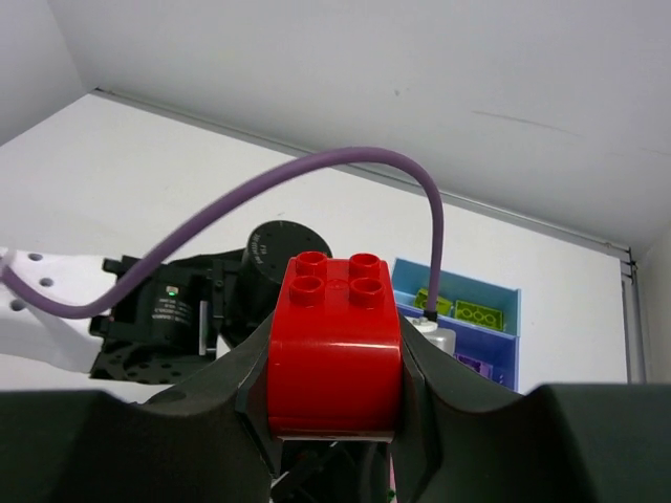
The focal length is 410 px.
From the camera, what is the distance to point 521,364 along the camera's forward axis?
543 millimetres

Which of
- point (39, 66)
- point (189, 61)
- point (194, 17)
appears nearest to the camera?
point (194, 17)

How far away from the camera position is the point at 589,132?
2.064 feet

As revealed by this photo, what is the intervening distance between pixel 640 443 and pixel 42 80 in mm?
1161

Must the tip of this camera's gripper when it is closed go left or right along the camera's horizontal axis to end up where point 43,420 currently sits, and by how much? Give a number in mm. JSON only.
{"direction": "left", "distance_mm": 21}

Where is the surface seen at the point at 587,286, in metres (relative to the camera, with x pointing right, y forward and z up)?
(0.379, 0.634, -0.047)

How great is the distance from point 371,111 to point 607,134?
380mm

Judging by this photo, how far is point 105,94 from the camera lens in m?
0.90

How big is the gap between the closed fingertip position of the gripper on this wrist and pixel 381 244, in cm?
51.6

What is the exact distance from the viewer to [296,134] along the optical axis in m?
0.84

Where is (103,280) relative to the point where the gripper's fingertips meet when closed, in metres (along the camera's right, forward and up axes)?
(-0.152, 0.115, 0.006)

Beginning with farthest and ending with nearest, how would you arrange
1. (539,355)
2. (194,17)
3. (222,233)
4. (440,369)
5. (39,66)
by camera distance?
1. (39,66)
2. (194,17)
3. (222,233)
4. (539,355)
5. (440,369)

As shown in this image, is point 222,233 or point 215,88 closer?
point 222,233

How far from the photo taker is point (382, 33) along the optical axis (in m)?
0.64

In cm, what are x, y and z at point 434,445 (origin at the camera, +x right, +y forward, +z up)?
(1.5, 6.8, -3.1)

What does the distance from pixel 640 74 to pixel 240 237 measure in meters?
0.61

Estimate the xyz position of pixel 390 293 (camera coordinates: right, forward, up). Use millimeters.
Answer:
(13, 114, -10)

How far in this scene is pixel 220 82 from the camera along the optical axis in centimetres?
81.7

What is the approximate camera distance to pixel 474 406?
6.2cm

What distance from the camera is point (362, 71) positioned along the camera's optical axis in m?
0.70

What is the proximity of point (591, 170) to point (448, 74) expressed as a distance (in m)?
0.28

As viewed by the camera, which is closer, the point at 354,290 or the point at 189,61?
the point at 354,290

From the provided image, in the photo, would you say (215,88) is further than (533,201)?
Yes

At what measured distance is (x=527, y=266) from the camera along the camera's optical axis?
0.65 metres

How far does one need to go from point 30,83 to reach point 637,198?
1198mm

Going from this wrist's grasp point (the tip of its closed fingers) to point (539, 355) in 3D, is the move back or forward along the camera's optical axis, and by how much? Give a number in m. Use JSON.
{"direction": "forward", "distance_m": 0.403}

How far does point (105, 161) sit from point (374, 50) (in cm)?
51.6
